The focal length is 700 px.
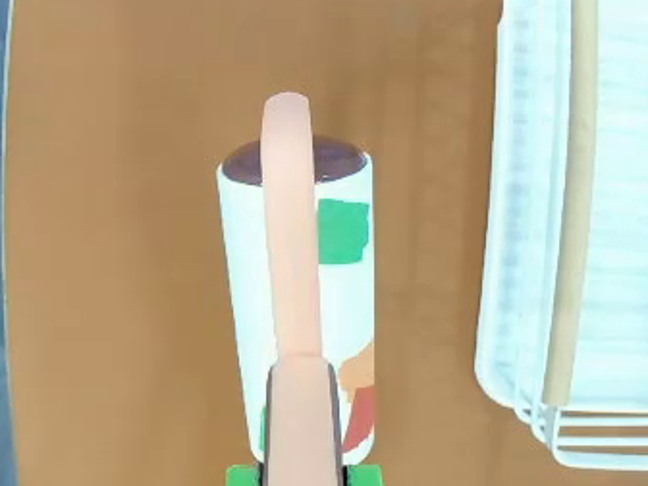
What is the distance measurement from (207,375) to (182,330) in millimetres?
36

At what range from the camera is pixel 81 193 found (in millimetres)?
469

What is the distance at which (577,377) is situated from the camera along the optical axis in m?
0.47

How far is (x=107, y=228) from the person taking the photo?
1.545 feet

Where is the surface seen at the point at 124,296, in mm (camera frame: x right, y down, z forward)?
(-139, 36, 474)

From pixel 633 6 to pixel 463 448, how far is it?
13.31 inches

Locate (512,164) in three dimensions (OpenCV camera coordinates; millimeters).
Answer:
(115, -49, 420)

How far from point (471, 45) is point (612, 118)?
109mm

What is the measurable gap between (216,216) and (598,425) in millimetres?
310

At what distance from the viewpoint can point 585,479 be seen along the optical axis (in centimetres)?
48.2

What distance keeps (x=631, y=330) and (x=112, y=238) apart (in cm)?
37.3

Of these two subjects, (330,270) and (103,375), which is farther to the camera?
(103,375)

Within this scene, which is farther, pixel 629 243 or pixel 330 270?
pixel 629 243

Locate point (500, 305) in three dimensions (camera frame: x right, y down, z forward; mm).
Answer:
(109, 37, 424)

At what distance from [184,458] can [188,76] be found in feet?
0.89

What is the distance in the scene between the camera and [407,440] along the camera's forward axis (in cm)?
48.1

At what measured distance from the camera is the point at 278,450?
0.431 feet

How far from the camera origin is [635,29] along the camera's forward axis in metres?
0.45

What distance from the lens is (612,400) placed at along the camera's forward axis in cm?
47.4

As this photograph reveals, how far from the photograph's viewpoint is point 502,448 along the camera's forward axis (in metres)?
0.48
